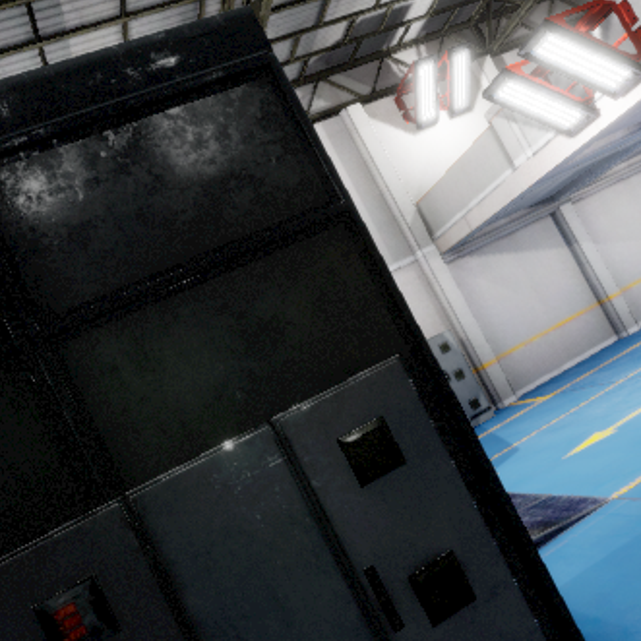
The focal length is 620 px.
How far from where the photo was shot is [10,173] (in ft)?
11.1

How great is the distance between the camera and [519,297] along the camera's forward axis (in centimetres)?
1542

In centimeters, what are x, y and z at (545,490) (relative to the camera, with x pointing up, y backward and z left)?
(-201, -721, -261)

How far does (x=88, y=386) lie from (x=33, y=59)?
9.10 metres

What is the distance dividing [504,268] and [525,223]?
4.15ft

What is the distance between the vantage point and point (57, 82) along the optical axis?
3526mm

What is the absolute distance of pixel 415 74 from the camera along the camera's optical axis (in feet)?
49.1

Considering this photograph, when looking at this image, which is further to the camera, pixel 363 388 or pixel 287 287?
pixel 287 287

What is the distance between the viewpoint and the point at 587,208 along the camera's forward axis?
16.6 metres

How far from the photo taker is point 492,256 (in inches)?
611

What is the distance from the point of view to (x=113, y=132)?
11.8 feet

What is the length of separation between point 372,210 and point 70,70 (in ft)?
38.7

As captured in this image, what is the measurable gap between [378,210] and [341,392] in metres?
12.6

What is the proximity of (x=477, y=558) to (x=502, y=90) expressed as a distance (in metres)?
8.39

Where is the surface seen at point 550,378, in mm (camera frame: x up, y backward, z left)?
(-1451, -15071, -5532)

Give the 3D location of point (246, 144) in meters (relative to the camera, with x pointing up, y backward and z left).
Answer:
(1.04, -3.78, 0.45)

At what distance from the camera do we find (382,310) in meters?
3.74

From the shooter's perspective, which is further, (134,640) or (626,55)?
(626,55)

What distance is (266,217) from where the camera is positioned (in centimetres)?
370

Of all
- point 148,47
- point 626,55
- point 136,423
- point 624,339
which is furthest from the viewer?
point 624,339

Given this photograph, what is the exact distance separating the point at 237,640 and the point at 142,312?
69.2 inches

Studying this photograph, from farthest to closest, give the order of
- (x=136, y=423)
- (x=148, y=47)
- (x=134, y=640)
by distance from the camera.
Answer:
1. (x=148, y=47)
2. (x=136, y=423)
3. (x=134, y=640)
